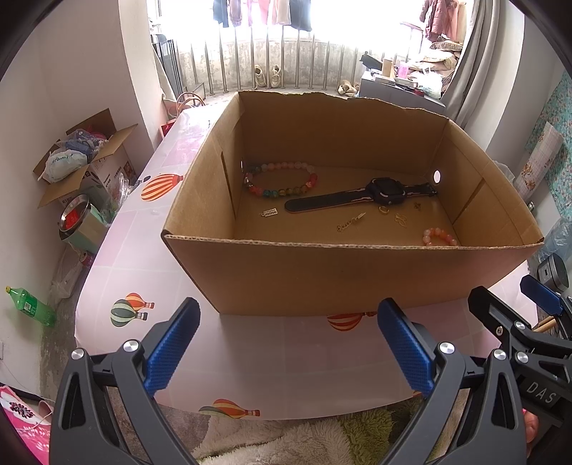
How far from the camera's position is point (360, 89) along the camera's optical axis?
1010mm

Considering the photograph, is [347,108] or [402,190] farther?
[402,190]

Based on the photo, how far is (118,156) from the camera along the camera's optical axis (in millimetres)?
767

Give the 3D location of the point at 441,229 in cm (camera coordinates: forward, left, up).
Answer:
(23.2, -20.0, 1.5)

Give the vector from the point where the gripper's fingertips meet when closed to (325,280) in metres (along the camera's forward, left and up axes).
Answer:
(-0.015, -0.021, 0.013)

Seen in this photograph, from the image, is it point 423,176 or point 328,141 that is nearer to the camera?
point 328,141

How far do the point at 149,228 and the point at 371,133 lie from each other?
302mm

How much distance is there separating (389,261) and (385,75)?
1528mm

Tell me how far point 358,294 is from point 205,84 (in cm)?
236.3

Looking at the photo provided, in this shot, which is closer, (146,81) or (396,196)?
(396,196)

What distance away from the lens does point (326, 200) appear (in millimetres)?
248

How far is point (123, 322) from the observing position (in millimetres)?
162

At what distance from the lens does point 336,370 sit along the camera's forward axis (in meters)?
0.149

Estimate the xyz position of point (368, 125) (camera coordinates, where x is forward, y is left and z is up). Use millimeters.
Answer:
(232, -102, 143)

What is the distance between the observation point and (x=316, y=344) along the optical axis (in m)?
0.163

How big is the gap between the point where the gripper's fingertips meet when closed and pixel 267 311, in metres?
0.040

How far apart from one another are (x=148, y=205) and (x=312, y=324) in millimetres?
252

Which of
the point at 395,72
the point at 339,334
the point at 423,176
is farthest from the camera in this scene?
the point at 395,72

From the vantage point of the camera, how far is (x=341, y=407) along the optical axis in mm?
130

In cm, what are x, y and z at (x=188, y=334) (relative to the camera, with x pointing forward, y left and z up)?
(9.3, 4.8, -4.5)

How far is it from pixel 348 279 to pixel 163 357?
0.096 m

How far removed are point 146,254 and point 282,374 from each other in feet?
0.614

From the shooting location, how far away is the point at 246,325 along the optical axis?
0.563ft

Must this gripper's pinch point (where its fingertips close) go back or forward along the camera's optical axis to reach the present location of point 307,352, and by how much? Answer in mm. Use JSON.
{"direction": "forward", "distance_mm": 28}

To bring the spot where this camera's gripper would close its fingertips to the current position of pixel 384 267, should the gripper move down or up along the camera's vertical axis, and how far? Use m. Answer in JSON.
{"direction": "up", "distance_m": 0.022}

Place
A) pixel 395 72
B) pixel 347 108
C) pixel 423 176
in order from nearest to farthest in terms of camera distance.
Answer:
pixel 347 108
pixel 423 176
pixel 395 72

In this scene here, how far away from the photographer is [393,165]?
0.923 feet
